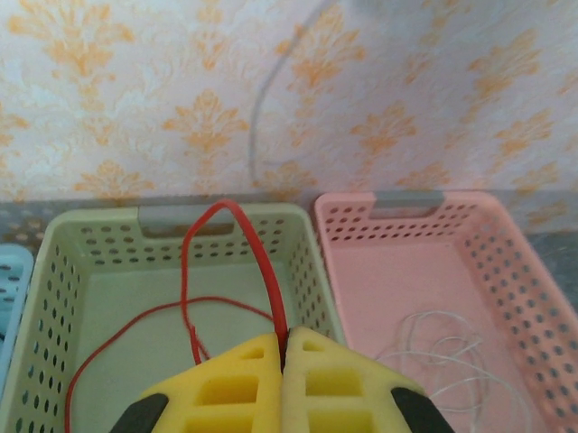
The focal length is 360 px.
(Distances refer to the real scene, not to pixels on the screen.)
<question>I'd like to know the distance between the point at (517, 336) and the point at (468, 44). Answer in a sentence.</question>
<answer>distance from the point at (517, 336) to the point at (468, 44) is roughly 284 millimetres</answer>
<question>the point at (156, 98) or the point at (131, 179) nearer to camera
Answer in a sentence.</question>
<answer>Of the point at (131, 179) and the point at (156, 98), the one nearer the lens is the point at (156, 98).</answer>
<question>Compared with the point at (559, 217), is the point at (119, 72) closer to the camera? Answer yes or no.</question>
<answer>yes</answer>
